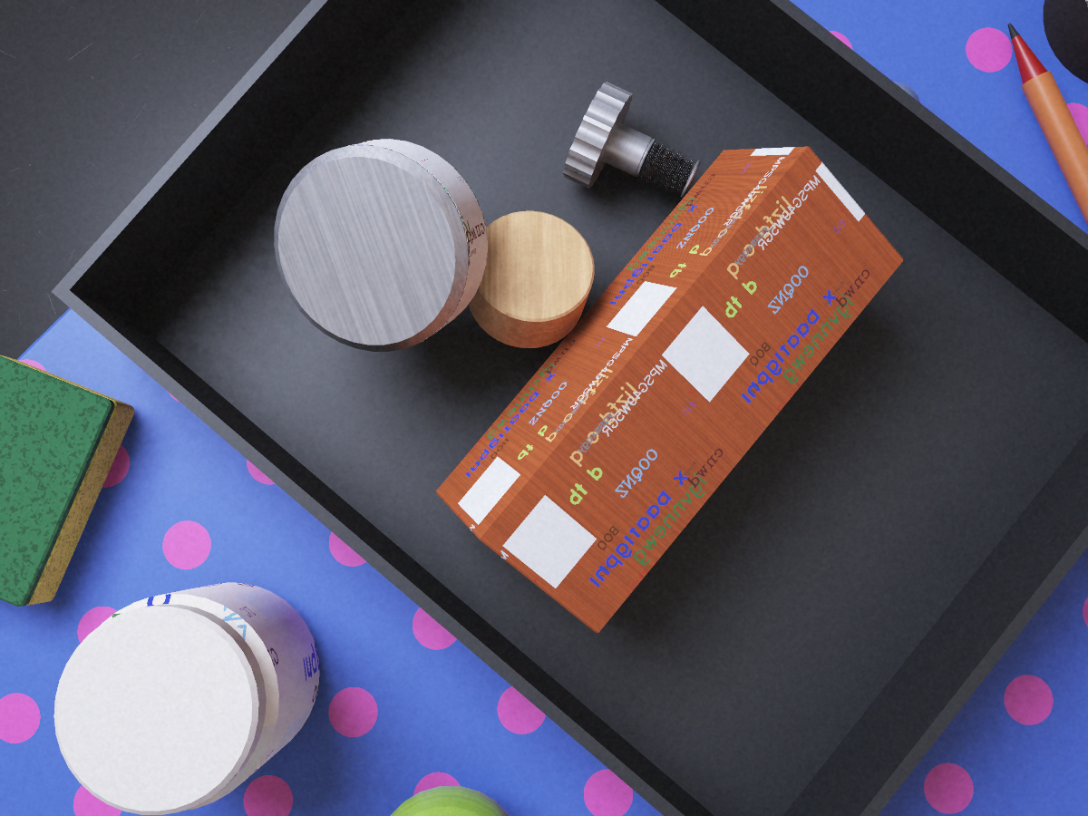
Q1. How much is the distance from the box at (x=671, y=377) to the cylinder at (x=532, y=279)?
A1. ~0.077 m.

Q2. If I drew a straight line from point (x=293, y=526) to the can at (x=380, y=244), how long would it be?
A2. ~0.160 m.

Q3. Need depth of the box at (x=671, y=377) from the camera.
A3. ~0.445 m.

